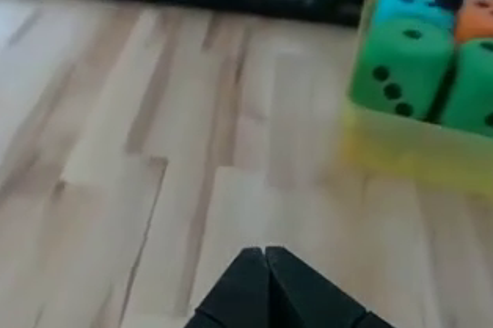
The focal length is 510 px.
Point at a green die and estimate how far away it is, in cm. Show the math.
Location: (399, 66)
Edge pixels: (358, 55), (443, 77)
Size in pixels = √((443 − 358)² + (77 − 55)²) = 88 px
Actual size ≈ 8.0 cm
Distance from the camera = focal length × actual size ÷ size in pixels = 510 × 8.0 ÷ 88 = 46.4 cm
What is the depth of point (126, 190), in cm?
43.1
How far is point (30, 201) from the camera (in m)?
0.416
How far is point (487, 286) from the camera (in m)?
0.384
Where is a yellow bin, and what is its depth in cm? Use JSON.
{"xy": [451, 160], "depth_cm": 43.2}
